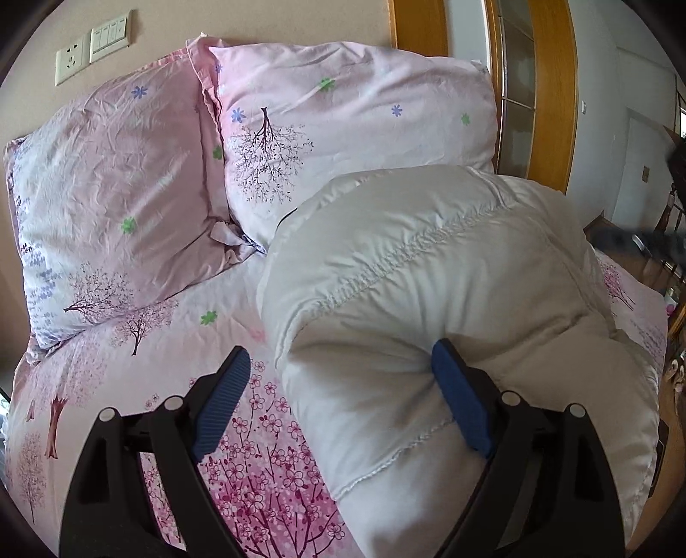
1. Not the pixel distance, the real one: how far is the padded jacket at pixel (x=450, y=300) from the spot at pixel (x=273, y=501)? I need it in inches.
I get 6.9in.
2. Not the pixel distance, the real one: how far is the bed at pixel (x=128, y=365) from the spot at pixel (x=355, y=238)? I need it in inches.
I get 12.1in.
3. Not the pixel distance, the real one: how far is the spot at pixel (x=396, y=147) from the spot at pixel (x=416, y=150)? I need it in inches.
I get 1.4in.
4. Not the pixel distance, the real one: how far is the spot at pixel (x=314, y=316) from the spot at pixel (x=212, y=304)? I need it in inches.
I get 9.4in.
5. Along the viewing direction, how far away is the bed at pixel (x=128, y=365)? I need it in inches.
9.0in, roughly.
